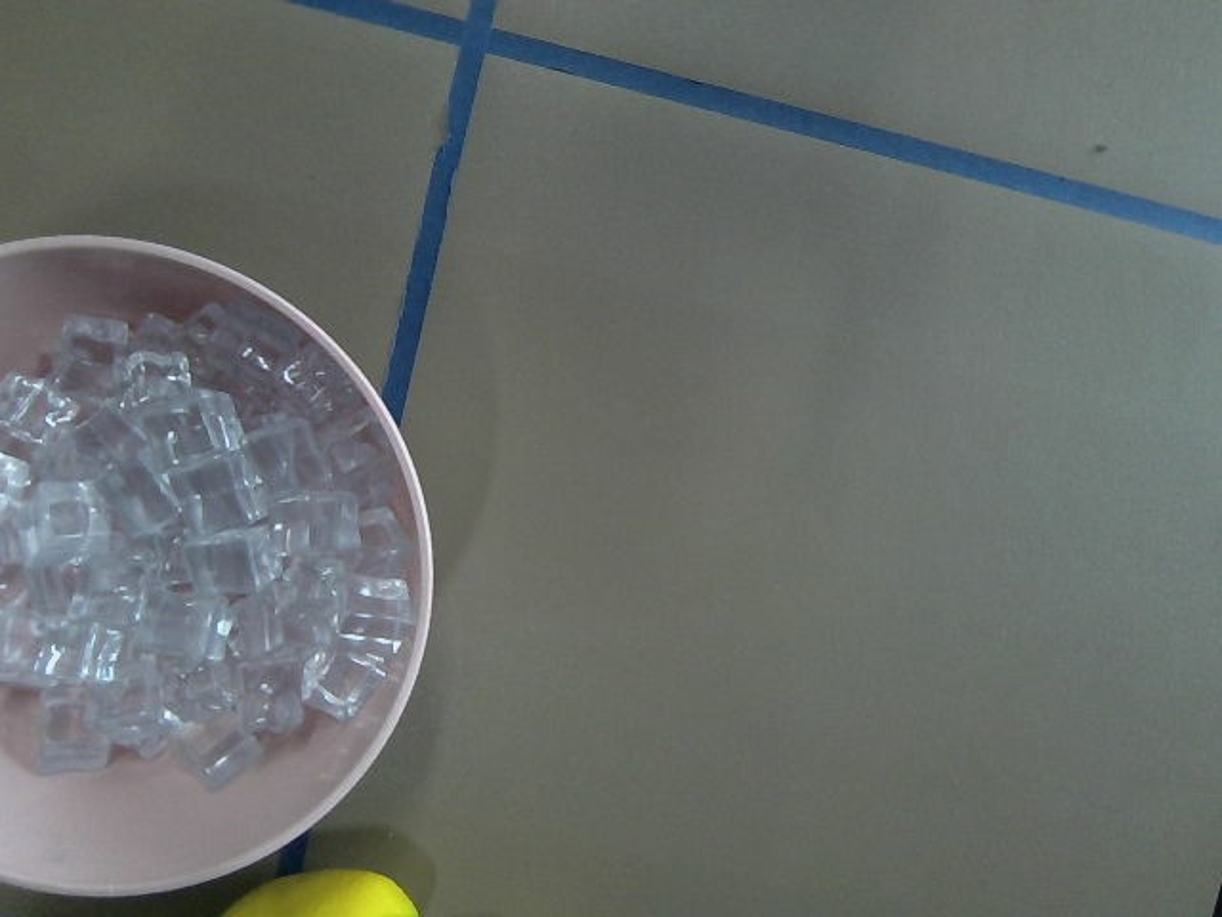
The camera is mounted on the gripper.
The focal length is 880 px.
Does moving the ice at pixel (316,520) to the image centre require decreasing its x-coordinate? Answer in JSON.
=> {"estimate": "no"}
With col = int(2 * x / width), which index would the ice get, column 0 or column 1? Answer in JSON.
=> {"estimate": "column 0"}
